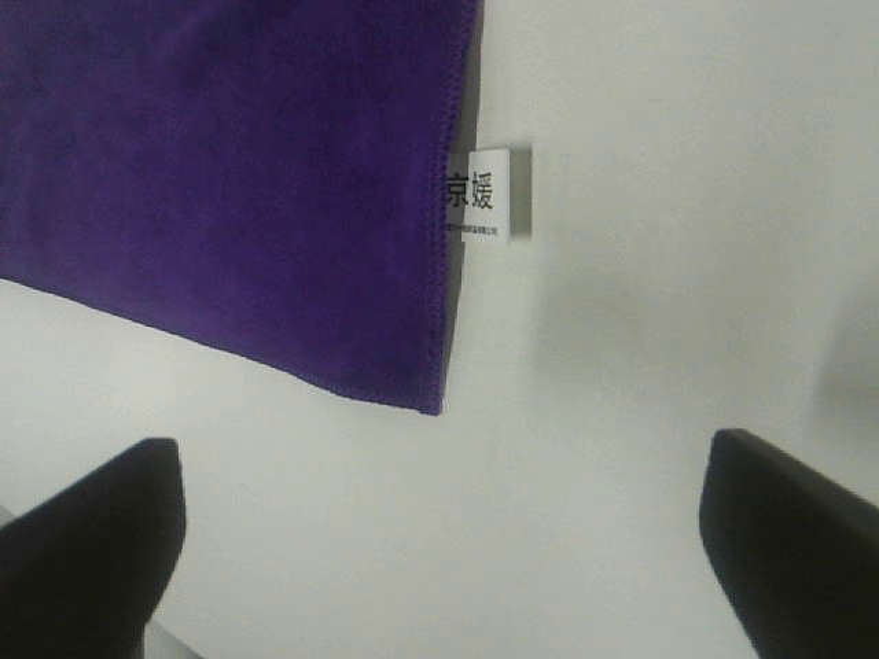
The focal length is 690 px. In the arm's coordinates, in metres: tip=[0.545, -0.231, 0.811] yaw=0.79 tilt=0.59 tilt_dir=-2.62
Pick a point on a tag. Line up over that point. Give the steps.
Tag: pixel (488, 192)
Where the gripper would land: (571, 385)
Gap right in the image ≈ -0.022 m
Gap up in the image ≈ 0.048 m
Image right, in the arm's axes = (cos(yaw), sin(yaw)) = (cos(0.79), sin(0.79)) = (0.704, 0.710)
Image up, in the arm's axes = (-sin(yaw), cos(yaw)) = (-0.710, 0.704)
Move = gap right × image right + gap up × image up = -0.022 × (0.704, 0.710) + 0.048 × (-0.710, 0.704) = (-0.050, 0.018) m
Goal = tip + move = (0.545, -0.231) + (-0.050, 0.018) = (0.495, -0.213) m
Distance to move = √((-0.050)² + 0.018²) = 0.053 m
Lined up already (within 0.02 m)? 0.053 ≥ 0.02, so no
